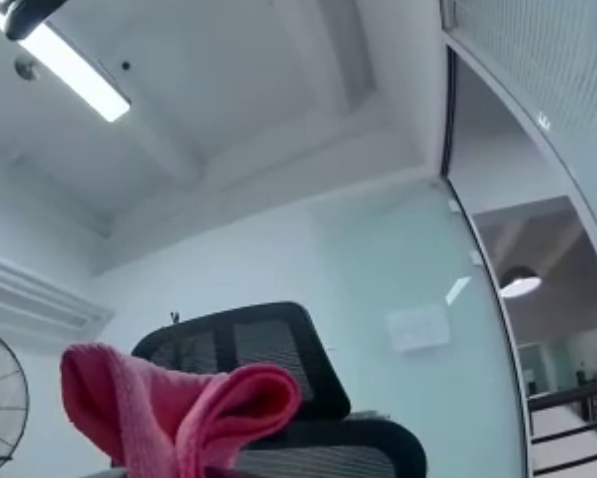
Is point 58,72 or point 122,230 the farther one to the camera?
point 122,230

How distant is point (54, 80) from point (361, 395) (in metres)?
2.983

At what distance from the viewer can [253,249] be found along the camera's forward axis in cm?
215.8

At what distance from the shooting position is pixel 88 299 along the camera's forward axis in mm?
2090

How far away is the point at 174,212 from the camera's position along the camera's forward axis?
2705mm

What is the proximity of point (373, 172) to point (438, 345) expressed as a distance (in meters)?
1.229

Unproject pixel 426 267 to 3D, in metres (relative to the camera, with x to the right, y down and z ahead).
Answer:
(0.727, 0.138, 1.763)

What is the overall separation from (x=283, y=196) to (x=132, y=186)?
62.95 inches

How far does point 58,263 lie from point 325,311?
2.419 metres

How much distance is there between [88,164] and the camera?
2.390 meters

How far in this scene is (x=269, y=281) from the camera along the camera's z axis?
197.7 cm

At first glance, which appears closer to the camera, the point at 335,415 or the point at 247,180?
the point at 335,415

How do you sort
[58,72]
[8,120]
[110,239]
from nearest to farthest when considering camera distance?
[58,72]
[8,120]
[110,239]

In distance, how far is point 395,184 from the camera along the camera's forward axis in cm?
212.8

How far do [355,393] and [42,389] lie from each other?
2.544 metres

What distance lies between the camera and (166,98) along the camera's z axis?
2.319 m

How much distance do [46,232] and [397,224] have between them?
9.543 feet

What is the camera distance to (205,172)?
9.359 ft

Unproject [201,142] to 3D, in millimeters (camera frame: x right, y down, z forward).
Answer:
(-854, -945, 2778)

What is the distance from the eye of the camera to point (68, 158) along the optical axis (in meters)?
2.261

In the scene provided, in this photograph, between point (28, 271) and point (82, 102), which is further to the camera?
point (82, 102)

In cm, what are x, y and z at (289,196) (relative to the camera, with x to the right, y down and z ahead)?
(-6.2, -32.2, 236.2)

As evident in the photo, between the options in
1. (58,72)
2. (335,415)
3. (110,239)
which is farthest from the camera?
(110,239)
